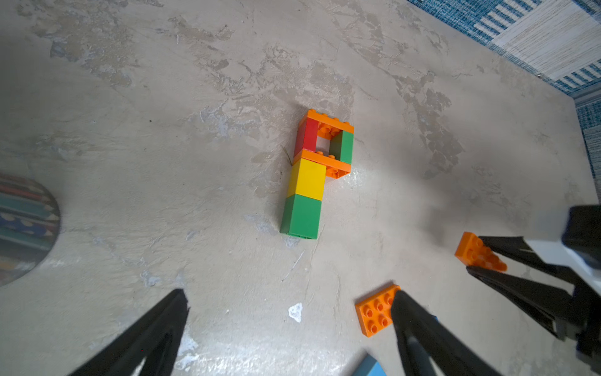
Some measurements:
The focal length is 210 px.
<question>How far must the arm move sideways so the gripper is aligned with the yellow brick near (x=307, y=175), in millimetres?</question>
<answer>right 19 mm</answer>
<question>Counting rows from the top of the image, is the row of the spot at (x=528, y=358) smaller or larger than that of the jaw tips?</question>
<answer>larger</answer>
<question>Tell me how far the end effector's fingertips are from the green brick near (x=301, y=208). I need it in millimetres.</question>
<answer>around 127 mm</answer>
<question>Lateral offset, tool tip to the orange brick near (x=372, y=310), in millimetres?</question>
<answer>right 94 mm</answer>
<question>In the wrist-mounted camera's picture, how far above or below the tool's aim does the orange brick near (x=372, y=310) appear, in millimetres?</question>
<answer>down 142 mm</answer>
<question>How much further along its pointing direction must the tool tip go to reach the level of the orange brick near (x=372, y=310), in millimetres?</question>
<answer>around 90 mm</answer>
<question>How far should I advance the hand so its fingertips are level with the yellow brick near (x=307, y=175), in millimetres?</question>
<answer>around 145 mm</answer>
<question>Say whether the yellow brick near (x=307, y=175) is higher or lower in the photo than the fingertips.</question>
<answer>higher</answer>
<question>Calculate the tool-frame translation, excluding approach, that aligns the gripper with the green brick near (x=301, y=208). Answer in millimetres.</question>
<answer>right 11 mm and down 33 mm</answer>
